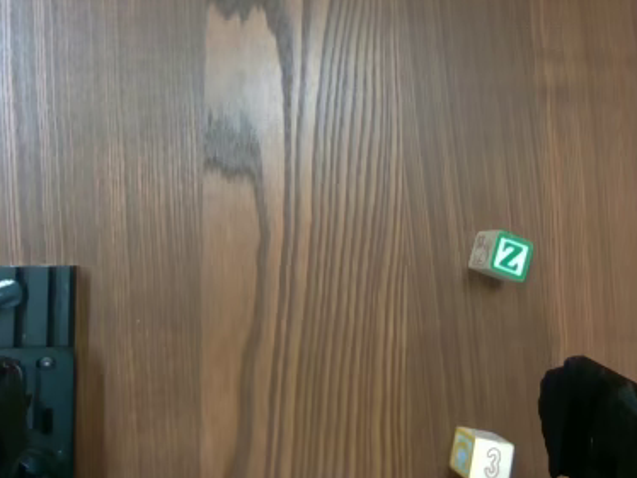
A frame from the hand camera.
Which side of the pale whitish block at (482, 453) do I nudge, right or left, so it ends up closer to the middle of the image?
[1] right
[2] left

[1] right

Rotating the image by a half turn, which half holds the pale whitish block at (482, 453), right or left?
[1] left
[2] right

[1] left

